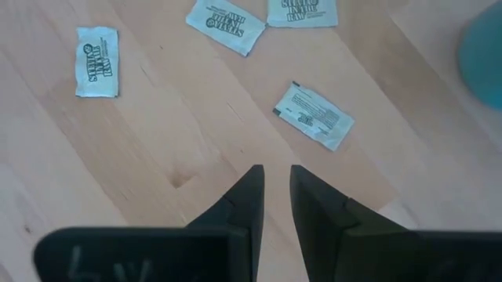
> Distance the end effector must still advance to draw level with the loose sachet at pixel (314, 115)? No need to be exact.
The along-axis distance from the fingertips to the loose sachet at pixel (314, 115) works out to 11 centimeters.
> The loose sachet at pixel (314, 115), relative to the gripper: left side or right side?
In the photo, the loose sachet at pixel (314, 115) is found to the right of the gripper.
